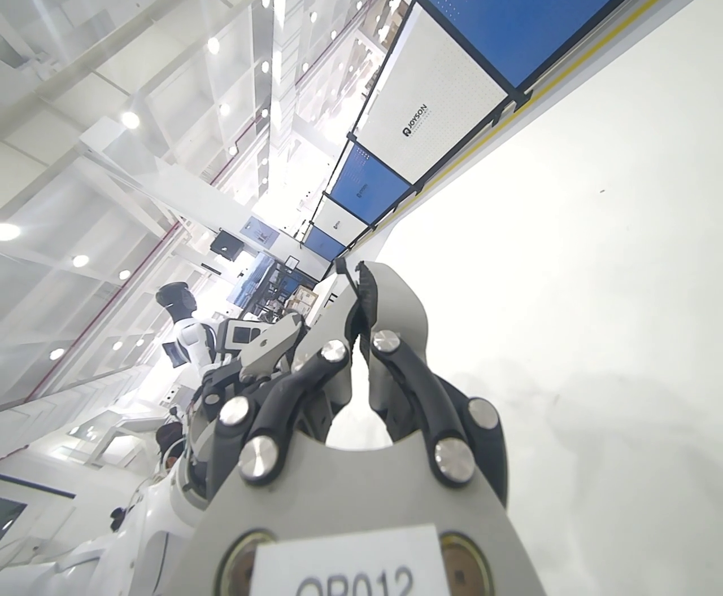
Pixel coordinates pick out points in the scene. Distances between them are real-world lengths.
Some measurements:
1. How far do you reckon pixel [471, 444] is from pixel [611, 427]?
approx. 12.6cm
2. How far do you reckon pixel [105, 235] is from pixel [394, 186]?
approx. 413.7cm
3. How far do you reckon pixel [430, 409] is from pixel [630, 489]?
approx. 13.1cm
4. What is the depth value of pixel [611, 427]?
approx. 13.4cm
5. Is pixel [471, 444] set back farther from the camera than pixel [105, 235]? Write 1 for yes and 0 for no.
0
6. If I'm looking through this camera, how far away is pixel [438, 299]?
approx. 34.7cm
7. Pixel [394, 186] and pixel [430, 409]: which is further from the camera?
pixel [394, 186]
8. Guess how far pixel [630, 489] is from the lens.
approx. 11.7cm
